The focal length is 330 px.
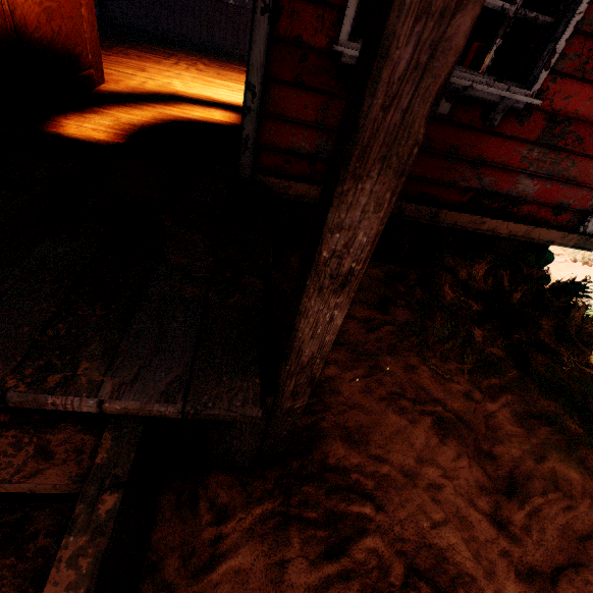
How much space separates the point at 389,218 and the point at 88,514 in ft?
9.36

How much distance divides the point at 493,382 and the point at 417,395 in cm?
68

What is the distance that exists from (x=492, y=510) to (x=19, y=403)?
2.09 m

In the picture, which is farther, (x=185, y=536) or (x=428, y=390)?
(x=428, y=390)

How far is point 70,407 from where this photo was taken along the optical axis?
38.5 inches

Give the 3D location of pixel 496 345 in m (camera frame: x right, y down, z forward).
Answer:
(1.51, 0.38, 2.48)

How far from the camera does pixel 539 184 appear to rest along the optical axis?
2742 mm

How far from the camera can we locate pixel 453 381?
2.24 m

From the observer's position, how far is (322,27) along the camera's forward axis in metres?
1.96

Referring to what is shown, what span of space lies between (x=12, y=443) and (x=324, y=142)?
2.38 meters

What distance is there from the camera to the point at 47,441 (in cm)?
100

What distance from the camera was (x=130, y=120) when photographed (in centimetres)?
276

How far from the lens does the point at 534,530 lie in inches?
64.2

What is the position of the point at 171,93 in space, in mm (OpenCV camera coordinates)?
(-1407, -2287, 3653)

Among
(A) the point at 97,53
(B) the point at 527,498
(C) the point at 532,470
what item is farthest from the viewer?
(A) the point at 97,53

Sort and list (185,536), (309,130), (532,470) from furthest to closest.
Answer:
(309,130) → (532,470) → (185,536)

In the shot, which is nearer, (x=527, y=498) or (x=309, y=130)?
(x=527, y=498)

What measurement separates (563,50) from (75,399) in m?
3.27

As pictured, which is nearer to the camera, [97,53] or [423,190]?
[423,190]

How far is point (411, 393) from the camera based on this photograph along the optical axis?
207 centimetres

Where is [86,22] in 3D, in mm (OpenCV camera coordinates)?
(-1882, -2443, 2890)

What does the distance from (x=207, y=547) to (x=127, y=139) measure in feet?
8.97

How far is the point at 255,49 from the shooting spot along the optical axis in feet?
6.28
